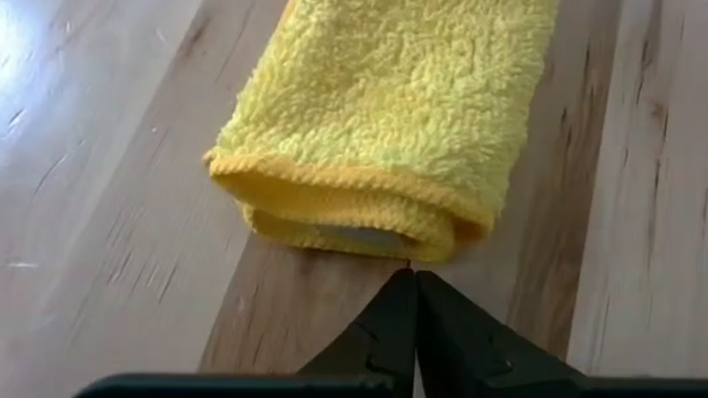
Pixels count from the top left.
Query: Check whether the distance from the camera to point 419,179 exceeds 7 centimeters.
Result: yes
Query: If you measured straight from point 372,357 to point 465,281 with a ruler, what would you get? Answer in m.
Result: 0.056 meters
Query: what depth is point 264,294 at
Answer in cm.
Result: 11.4 centimeters
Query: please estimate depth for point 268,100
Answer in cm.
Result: 9.8 centimeters
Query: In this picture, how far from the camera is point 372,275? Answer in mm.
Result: 113 millimeters
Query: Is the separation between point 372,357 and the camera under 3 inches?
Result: yes
